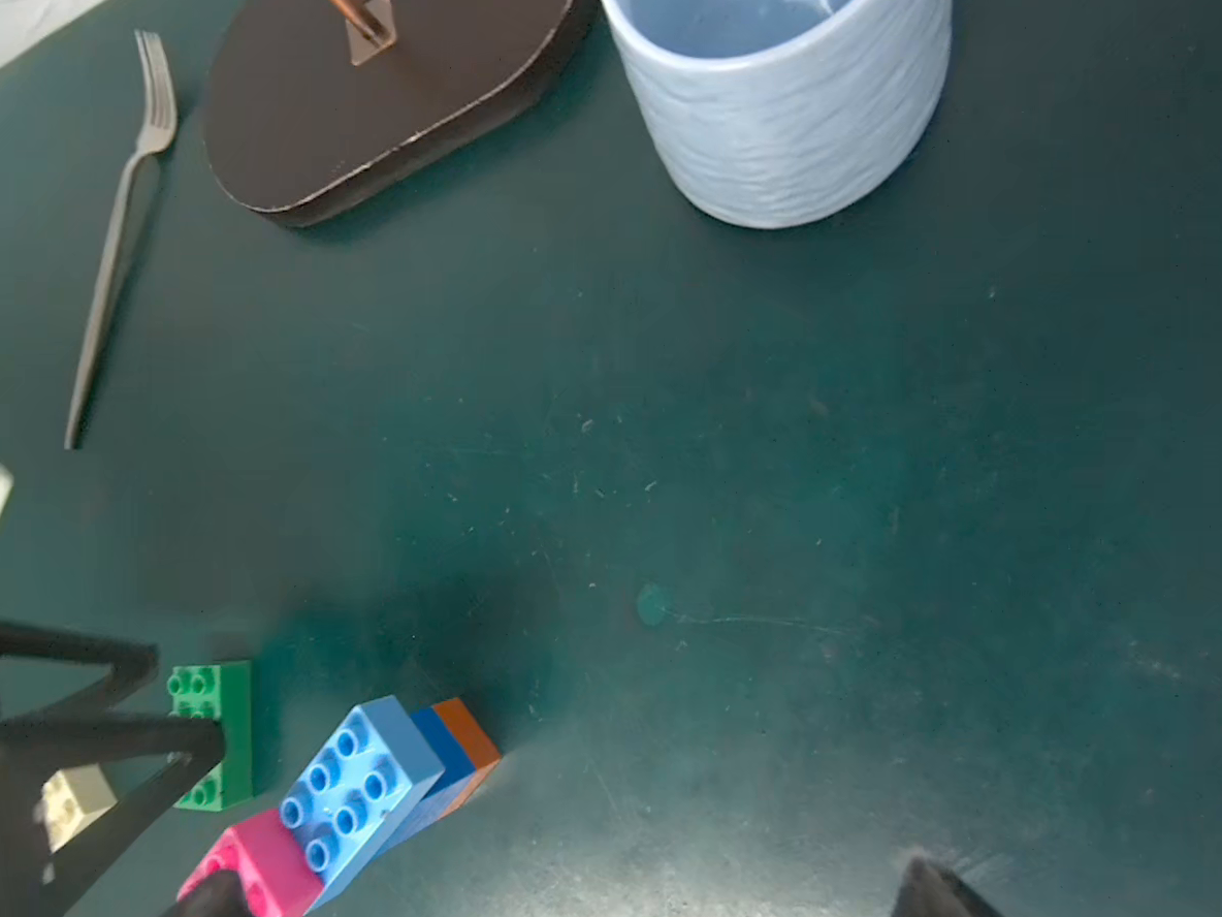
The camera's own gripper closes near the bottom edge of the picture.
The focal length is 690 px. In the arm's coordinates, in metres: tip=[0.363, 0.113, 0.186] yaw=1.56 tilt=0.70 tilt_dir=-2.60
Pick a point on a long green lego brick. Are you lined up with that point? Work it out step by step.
Long green lego brick: at (208, 689)
Where the gripper would land, going straight down: (754, 723)
Offset right in the picture ≈ -0.256 m
Offset up in the picture ≈ -0.001 m
Picture right, in the arm's axes = (cos(yaw), sin(yaw)) = (cos(1.56), sin(1.56)) = (0.011, 1.000)
Picture up, in the arm's axes = (-sin(yaw), cos(yaw)) = (-1.000, 0.011)
Move = offset right * picture right + offset up * picture up = -0.256 * (0.011, 1.000) + (-0.001) * (-1.000, 0.011) = (-0.002, -0.256) m
New position = tip + move = (0.363, 0.113) + (-0.002, -0.256) = (0.361, -0.143) m
Length of the move = sqrt((-0.002)^2 + (-0.256)^2) = 0.256 m
Lined up (within 0.02 m)? 0.256 >= 0.02, so no
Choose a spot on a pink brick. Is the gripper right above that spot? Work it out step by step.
Pink brick: at (257, 848)
Where the gripper would land, going straight down: (754, 723)
Offset right in the picture ≈ -0.149 m
Offset up in the picture ≈ -0.038 m
Picture right, in the arm's axes = (cos(yaw), sin(yaw)) = (cos(1.56), sin(1.56)) = (0.011, 1.000)
Picture up, in the arm's axes = (-sin(yaw), cos(yaw)) = (-1.000, 0.011)
Move = offset right * picture right + offset up * picture up = -0.149 * (0.011, 1.000) + (-0.038) * (-1.000, 0.011) = (0.036, -0.149) m
New position = tip + move = (0.363, 0.113) + (0.036, -0.149) = (0.399, -0.036) m
Length of the move = sqrt(0.036^2 + (-0.149)^2) = 0.153 m
Lined up (within 0.02 m)? 0.153 >= 0.02, so no
